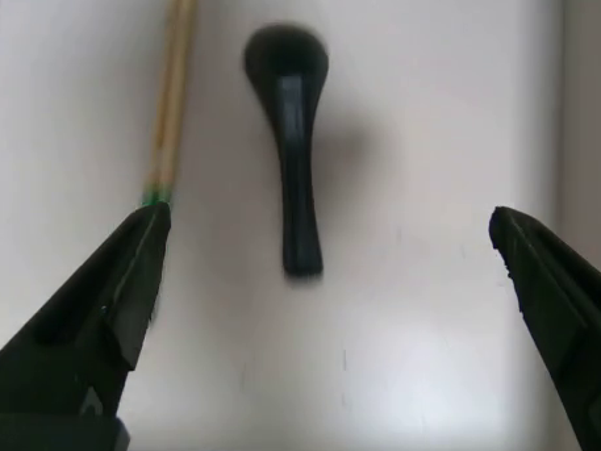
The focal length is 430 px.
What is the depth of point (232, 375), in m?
0.234
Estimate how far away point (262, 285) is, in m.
0.239
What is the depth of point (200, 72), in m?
0.249
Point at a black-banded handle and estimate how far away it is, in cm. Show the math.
Location: (284, 51)
Edge pixels: (286, 25), (286, 271)
Size in the image = 271 - 25 = 246 px
Real size: about 13.9 cm
Distance from the camera = focal length * real size / size in the image = 430 * 13.9 / 246 = 24.3 cm
